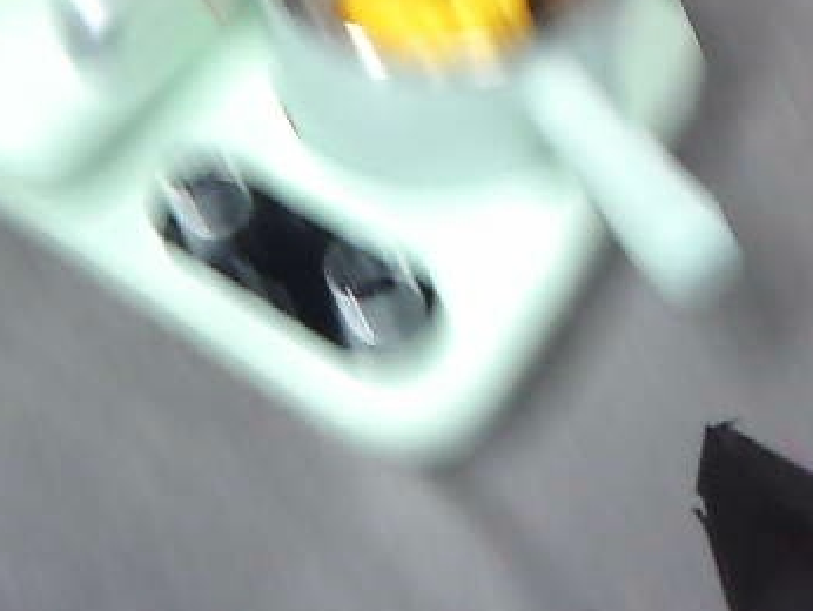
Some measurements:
Is the small steamer seen at (475, 85) positioned to the left or right of the gripper in this frame? right
How far is the small steamer seen at (475, 85) from me, looking through this camera, in centimetres? No need to be exact. Digits only. 38
